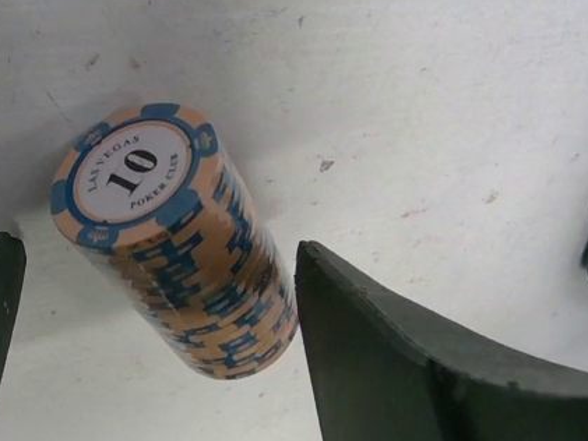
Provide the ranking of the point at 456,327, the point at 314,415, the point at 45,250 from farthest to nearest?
the point at 314,415, the point at 45,250, the point at 456,327

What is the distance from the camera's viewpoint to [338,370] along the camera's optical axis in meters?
0.112

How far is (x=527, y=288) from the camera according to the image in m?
0.330

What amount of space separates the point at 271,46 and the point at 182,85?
0.084ft

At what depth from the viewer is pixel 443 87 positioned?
0.653 feet

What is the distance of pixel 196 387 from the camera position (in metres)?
0.231

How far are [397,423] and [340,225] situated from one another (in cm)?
13.4

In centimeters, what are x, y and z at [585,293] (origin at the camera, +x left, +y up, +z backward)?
(-16.0, -4.0, -37.7)

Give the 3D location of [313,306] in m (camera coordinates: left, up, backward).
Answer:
(-0.003, -0.018, -0.131)

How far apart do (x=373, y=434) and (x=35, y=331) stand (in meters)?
0.115

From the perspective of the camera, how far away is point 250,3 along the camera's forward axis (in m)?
0.141

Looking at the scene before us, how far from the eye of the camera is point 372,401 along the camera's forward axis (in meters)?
0.093

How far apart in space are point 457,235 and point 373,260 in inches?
1.66

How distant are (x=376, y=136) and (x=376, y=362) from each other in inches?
4.57

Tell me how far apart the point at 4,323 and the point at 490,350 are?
97mm

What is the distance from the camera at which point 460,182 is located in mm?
239

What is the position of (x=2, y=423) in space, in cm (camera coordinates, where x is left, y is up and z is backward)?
(9.4, -6.7, -18.6)

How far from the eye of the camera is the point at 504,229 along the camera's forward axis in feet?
0.918

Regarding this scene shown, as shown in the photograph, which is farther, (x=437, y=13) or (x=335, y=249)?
(x=335, y=249)

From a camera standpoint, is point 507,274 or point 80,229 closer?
point 80,229

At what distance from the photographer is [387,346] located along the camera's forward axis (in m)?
0.087

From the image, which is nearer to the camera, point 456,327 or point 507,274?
point 456,327

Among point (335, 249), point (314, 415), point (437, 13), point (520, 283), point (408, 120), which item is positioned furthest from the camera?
point (520, 283)
